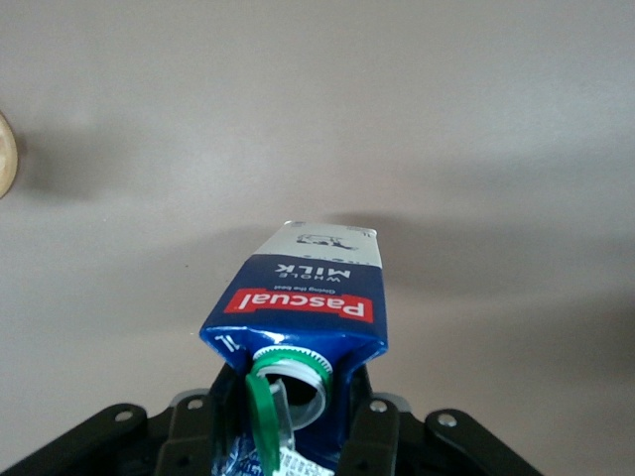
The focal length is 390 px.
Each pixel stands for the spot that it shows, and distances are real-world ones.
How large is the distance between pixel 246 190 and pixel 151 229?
0.389ft

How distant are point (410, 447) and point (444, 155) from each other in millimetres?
343

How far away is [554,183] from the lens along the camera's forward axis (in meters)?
0.40

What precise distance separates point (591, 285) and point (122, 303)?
0.53 meters

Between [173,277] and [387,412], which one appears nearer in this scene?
[387,412]

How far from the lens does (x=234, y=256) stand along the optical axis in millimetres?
431

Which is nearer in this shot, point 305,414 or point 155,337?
point 305,414

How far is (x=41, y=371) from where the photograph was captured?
0.47m

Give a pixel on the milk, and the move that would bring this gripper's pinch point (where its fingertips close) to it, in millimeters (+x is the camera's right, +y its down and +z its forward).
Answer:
[308, 293], offset (5, -41, -6)

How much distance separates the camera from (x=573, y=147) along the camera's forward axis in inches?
15.31

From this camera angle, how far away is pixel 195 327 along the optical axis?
450 mm

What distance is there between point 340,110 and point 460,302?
0.807 ft

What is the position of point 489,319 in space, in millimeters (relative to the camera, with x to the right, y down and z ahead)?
(189, 87, 428)

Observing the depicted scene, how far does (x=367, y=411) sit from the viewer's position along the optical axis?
0.373 ft

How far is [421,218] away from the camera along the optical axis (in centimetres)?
41.1

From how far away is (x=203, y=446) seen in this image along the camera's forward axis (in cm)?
9.0

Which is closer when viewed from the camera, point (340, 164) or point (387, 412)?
point (387, 412)

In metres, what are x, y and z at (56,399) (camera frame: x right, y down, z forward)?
(-0.333, 0.197, 0.479)
